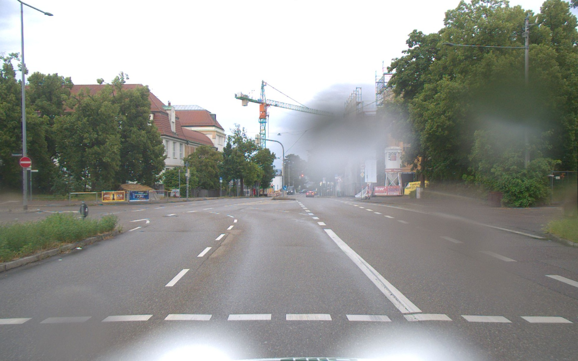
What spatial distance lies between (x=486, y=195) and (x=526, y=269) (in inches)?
913

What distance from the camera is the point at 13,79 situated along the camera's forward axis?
45966 mm

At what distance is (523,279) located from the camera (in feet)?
26.4

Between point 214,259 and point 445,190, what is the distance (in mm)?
33603

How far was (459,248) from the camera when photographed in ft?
39.2

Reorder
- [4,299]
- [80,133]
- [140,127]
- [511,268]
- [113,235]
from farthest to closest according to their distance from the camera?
1. [140,127]
2. [80,133]
3. [113,235]
4. [511,268]
5. [4,299]

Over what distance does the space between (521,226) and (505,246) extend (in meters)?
6.36

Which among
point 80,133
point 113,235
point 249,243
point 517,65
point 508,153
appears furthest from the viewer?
point 80,133

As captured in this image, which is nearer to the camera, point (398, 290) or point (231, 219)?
point (398, 290)

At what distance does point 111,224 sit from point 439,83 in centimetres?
2590

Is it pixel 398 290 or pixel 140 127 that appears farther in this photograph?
pixel 140 127

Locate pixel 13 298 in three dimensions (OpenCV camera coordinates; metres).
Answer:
(-3.91, 1.61, 6.78)

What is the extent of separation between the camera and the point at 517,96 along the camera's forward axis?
110ft

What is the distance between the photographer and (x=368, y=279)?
8.07 meters

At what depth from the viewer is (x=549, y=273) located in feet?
28.3

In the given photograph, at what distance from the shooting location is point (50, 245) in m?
11.1

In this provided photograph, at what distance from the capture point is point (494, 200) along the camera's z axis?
97.4 feet

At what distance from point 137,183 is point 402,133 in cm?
3352

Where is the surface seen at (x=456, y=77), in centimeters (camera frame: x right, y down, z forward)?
(1198, -698, 3569)

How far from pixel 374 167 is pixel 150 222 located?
51.2 m

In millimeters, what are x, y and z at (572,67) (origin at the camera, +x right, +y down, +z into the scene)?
(21021, -7894, 36619)

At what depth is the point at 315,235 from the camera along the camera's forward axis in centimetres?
1457
